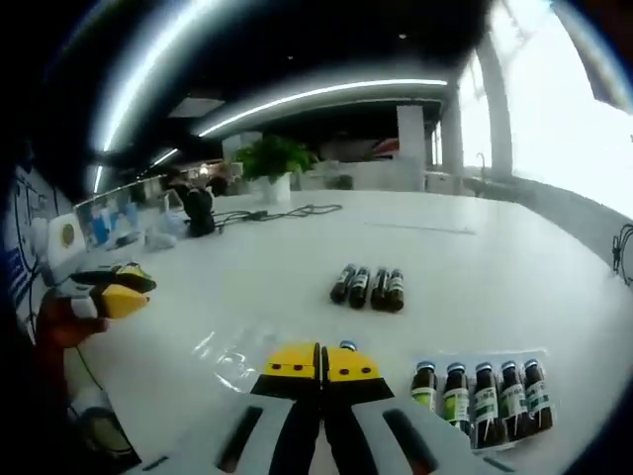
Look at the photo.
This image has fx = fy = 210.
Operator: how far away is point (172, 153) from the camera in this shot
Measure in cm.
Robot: Roughly 476.5cm.
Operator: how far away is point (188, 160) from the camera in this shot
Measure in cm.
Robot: Roughly 491.2cm.
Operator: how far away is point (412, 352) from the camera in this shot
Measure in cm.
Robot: Roughly 15.7cm.
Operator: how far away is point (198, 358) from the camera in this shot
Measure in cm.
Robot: Roughly 15.7cm.
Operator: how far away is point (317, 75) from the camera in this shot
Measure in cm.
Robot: Roughly 297.1cm.
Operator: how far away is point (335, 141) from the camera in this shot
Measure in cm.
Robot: Roughly 501.3cm.
